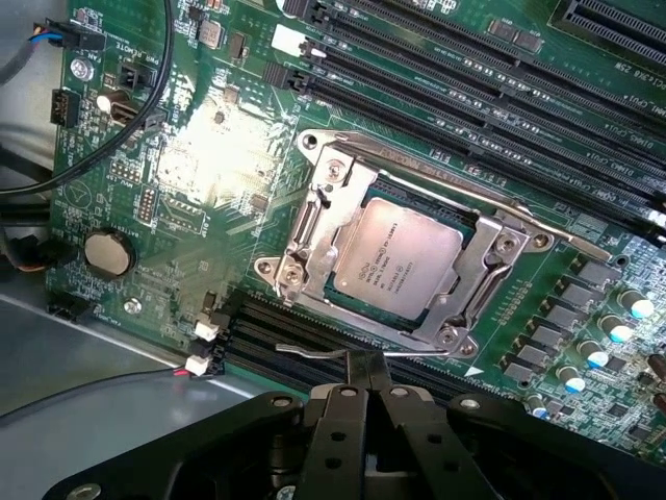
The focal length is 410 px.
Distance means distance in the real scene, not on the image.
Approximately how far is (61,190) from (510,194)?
0.587ft

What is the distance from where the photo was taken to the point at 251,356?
0.186m

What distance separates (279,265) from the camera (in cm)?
16.6

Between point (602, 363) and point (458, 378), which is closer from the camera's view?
point (602, 363)

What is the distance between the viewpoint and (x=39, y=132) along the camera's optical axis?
176mm

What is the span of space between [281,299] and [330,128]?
0.242 feet

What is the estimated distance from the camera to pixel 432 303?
0.530ft

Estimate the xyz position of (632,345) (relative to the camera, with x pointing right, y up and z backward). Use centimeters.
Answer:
(12.3, -3.7, -16.6)

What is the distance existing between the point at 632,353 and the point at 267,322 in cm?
15.3

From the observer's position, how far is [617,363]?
0.169m

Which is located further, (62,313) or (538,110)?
(62,313)

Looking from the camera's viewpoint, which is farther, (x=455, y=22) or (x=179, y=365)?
(x=179, y=365)

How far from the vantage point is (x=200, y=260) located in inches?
6.93

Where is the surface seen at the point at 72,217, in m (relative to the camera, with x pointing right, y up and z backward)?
(-0.112, 0.016, -0.175)

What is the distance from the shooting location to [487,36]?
128 mm

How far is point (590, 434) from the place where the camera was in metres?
0.188

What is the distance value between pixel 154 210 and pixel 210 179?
0.097 ft

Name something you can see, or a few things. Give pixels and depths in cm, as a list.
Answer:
- thin metal lever rod (310,354): 18.2 cm
- cpu (398,261): 15.5 cm
